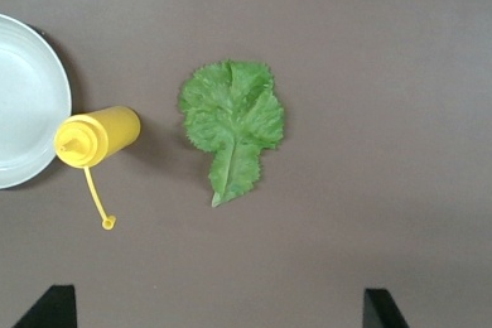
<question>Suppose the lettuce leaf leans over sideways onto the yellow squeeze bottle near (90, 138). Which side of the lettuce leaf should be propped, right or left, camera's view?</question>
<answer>left</answer>
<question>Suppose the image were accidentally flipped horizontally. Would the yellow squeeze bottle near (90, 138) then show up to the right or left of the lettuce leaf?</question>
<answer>right</answer>
